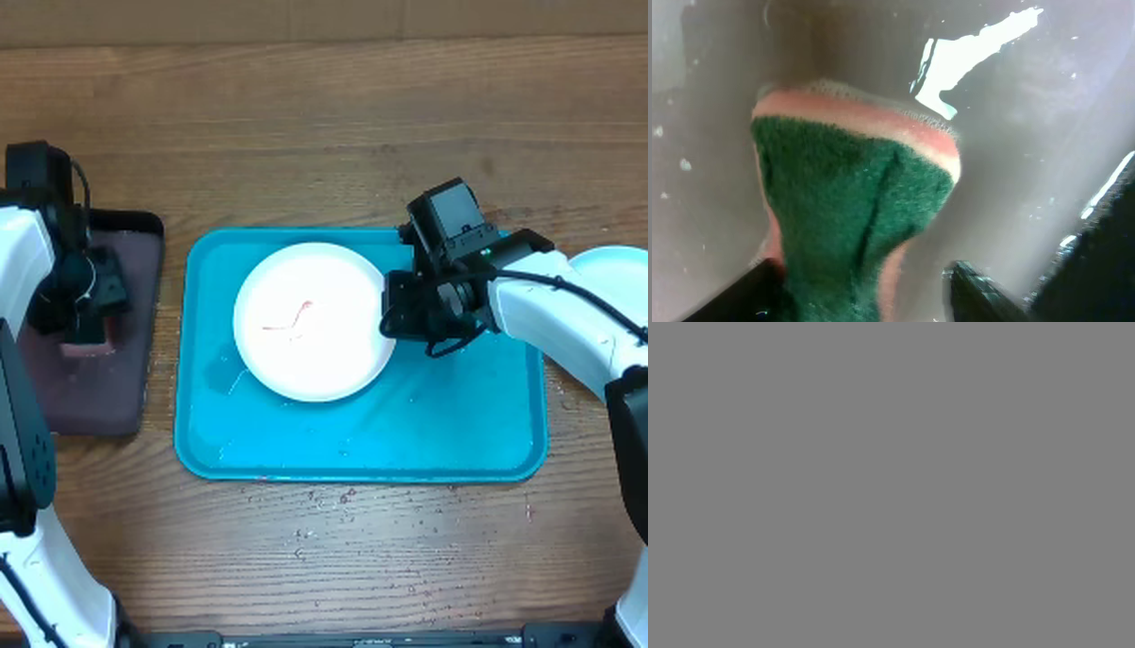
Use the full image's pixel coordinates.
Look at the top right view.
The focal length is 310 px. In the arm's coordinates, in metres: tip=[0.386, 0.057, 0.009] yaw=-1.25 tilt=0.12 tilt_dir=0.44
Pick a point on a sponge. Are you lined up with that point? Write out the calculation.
Sponge: at (846, 203)
Going straight down, the gripper lands at: (861, 275)
Offset right in the picture ≈ -0.003 m
Offset up in the picture ≈ 0.033 m
Picture right, in the arm's axes = (cos(yaw), sin(yaw)) = (cos(-1.25), sin(-1.25)) = (0.315, -0.949)
Picture up, in the arm's axes = (-sin(yaw), cos(yaw)) = (0.949, 0.315)
Move = offset right × picture right + offset up × picture up = -0.003 × (0.315, -0.949) + 0.033 × (0.949, 0.315) = (0.030, 0.013) m
Goal = tip + move = (0.386, 0.057) + (0.030, 0.013) = (0.416, 0.070) m
Distance to move = √(0.030² + 0.013²) = 0.033 m
Lined up (within 0.02 m)? 0.033 ≥ 0.02, so no
